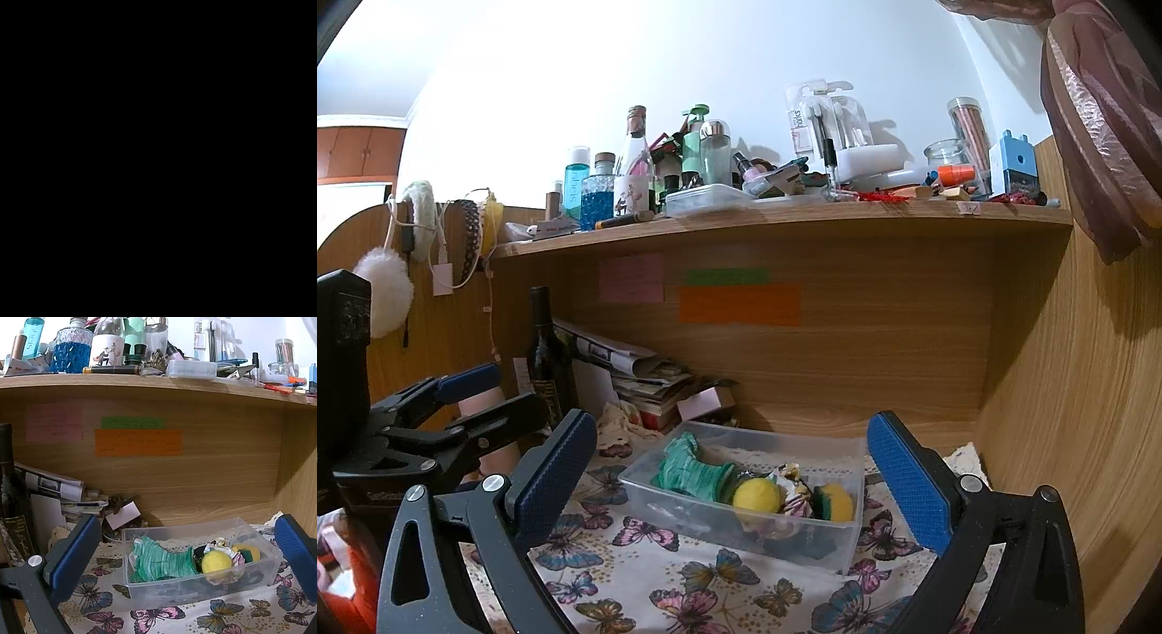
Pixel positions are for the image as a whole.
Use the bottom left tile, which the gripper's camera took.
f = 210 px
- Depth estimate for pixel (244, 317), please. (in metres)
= 0.454
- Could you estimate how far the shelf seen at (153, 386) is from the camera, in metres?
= 0.254
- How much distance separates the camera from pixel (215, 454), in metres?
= 0.532
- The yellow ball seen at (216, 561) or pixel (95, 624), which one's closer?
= pixel (95, 624)
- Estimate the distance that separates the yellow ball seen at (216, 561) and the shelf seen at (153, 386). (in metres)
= 0.278
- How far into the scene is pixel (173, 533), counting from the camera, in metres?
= 0.437
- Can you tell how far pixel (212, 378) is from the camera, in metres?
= 0.250
